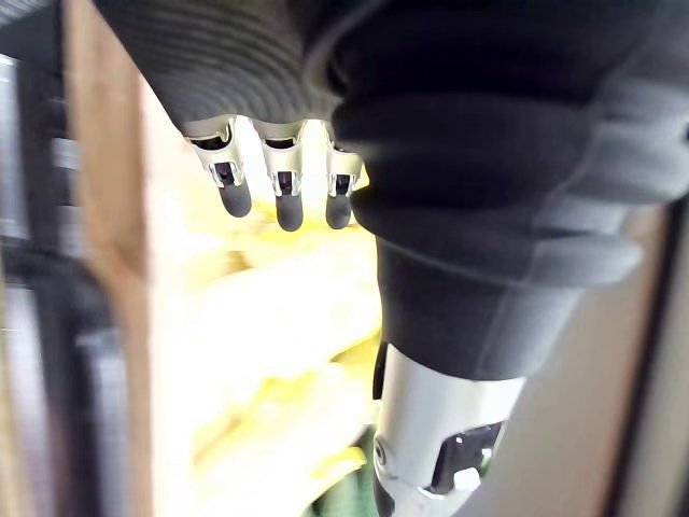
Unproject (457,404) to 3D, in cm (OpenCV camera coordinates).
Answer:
(2.3, 3.0, 7.1)

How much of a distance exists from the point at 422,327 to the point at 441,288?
0.01 metres

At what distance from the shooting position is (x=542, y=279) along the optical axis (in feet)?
0.18

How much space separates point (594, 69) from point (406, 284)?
0.04 meters

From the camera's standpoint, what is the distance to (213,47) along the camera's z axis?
0.214 feet

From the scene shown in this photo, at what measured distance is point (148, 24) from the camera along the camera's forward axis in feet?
0.20

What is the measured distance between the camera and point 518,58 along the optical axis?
4.5cm

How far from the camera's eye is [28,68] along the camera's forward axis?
159 millimetres

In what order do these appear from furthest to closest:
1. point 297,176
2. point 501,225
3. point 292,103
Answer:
1. point 297,176
2. point 292,103
3. point 501,225

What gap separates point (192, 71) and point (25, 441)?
0.23m

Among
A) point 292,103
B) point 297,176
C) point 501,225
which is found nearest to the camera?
point 501,225

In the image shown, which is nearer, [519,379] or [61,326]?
[519,379]

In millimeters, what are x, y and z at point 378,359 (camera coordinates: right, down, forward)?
(7, 23, 85)

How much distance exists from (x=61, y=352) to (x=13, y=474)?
7.9 centimetres

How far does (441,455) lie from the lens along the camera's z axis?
7.7cm

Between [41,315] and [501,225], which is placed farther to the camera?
[41,315]

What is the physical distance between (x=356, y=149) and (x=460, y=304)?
3.6 centimetres

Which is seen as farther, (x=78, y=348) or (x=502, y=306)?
(x=78, y=348)

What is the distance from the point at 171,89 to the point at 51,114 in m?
0.15

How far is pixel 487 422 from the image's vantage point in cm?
7.2

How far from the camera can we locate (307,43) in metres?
0.06

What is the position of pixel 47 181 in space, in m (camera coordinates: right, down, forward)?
(-0.160, -0.046, 0.171)

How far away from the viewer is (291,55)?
2.48 inches
